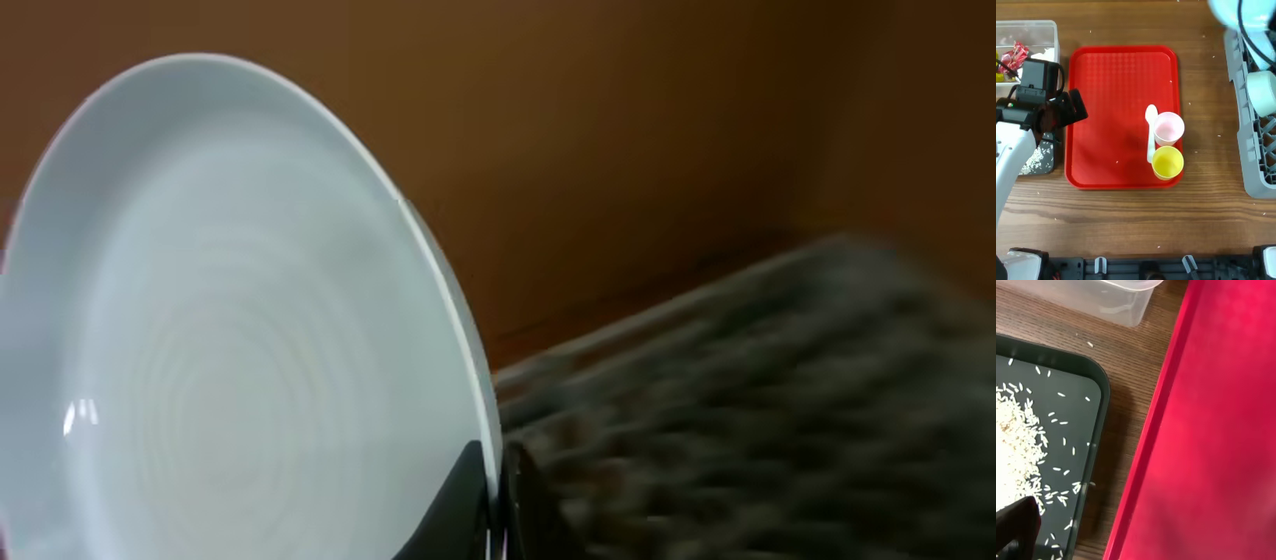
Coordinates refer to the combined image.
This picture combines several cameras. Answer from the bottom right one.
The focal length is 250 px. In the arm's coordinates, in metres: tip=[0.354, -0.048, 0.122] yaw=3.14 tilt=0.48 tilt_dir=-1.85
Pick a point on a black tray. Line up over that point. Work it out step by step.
Black tray: at (1082, 435)
Where the gripper would land: (1142, 461)
Offset right in the image ≈ -0.051 m
Offset up in the image ≈ 0.021 m
Image right, in the arm's axes = (cos(yaw), sin(yaw)) = (cos(3.14), sin(3.14)) = (-1.000, 0.002)
Image up, in the arm's axes = (-sin(yaw), cos(yaw)) = (-0.002, -1.000)
Move = offset right × image right + offset up × image up = -0.051 × (-1.000, 0.002) + 0.021 × (-0.002, -1.000) = (0.051, -0.021) m
New position = tip + move = (0.354, -0.048) + (0.051, -0.021) = (0.405, -0.069) m
Distance to move = √(0.051² + (-0.021)²) = 0.055 m
Lined up to begin with (within 0.02 m)? 0.055 ≥ 0.02, so no
